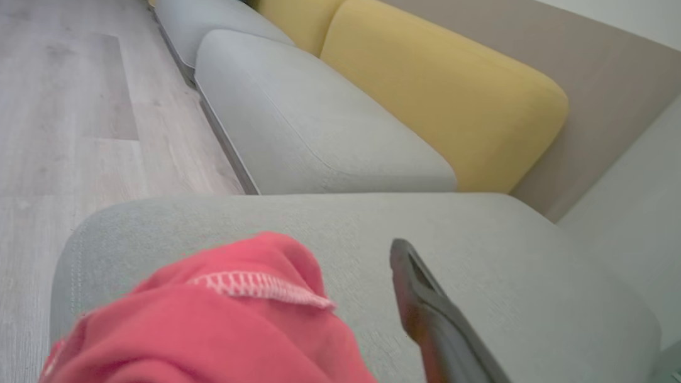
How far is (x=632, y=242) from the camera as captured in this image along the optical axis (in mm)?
1049

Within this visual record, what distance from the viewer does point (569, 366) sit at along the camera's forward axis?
0.434m

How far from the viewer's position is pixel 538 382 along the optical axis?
38.7 cm

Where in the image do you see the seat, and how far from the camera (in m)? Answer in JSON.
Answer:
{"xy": [490, 276], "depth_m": 0.544}

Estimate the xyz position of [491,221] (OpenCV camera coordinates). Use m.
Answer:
(0.349, 0.070, 0.741)

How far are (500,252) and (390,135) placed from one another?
492mm

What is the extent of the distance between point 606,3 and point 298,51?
127.5 cm

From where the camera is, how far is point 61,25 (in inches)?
67.50

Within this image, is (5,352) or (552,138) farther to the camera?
(552,138)

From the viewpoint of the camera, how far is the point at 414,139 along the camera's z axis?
104.8 cm

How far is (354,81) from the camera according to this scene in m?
1.501

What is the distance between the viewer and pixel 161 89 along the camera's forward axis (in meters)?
1.514

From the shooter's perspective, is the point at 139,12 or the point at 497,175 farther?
the point at 139,12

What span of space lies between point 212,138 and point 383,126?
74.0 cm

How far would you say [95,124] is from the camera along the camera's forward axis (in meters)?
1.098

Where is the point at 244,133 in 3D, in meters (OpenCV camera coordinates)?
(-0.305, -0.186, 0.996)

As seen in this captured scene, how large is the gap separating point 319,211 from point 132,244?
265 mm

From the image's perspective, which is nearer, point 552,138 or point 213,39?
point 552,138
